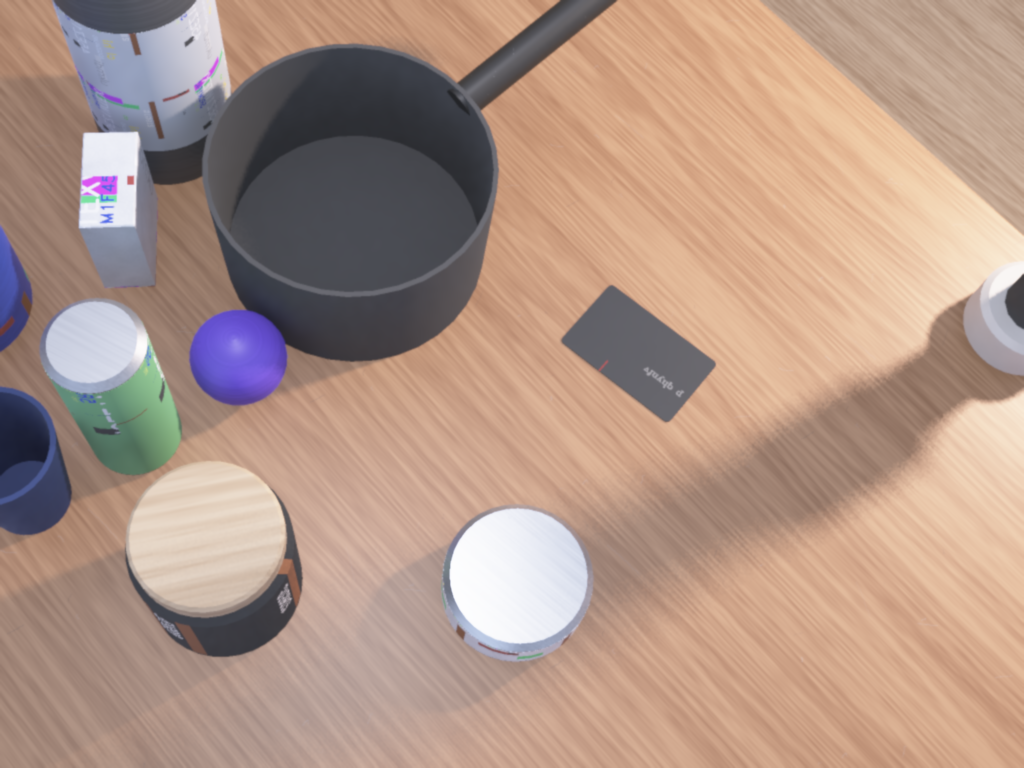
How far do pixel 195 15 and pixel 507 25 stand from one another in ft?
0.868

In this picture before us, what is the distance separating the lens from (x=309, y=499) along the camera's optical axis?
788mm

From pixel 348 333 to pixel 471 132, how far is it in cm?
14.6

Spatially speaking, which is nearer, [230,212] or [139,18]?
[139,18]

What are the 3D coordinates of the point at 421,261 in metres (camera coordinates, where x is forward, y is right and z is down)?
(0.851, -0.058, -0.078)

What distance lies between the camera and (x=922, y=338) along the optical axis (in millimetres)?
865

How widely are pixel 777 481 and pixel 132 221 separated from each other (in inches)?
16.27

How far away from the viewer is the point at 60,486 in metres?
0.734

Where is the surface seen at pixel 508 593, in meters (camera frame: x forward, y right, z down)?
(0.740, -0.002, 0.116)

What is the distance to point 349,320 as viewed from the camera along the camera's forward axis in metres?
0.766

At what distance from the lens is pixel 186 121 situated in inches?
31.75

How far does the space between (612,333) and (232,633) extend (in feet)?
1.002

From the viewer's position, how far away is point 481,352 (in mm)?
834

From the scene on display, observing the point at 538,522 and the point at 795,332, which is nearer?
the point at 538,522

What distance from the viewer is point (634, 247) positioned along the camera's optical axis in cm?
87.3

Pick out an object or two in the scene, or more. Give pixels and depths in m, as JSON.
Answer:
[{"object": "card", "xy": [639, 353], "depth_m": 0.842}, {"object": "pot", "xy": [364, 188], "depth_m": 0.868}]

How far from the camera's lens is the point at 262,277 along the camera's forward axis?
746 millimetres

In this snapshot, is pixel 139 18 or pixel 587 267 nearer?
pixel 139 18
